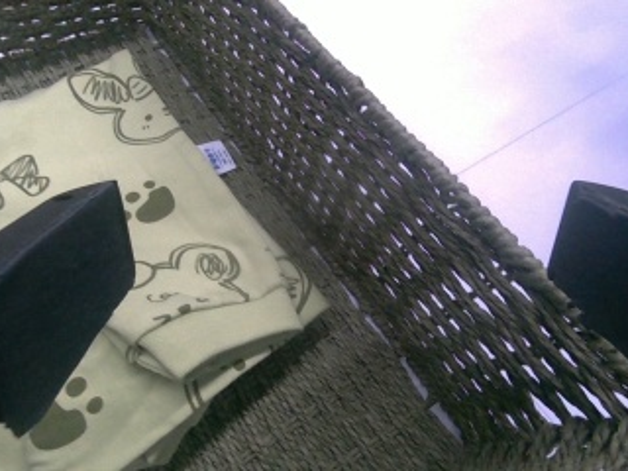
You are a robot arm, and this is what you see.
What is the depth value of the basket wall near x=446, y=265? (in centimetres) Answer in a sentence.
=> I'd estimate 16.6 cm.
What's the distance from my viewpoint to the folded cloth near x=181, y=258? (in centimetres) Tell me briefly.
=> Roughly 20.4 cm.
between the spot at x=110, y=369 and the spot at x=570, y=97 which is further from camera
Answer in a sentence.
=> The spot at x=570, y=97 is deeper.
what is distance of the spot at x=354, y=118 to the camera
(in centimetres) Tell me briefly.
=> Roughly 17.0 cm from the viewpoint.
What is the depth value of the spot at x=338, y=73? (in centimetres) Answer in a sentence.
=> I'd estimate 16.8 cm.
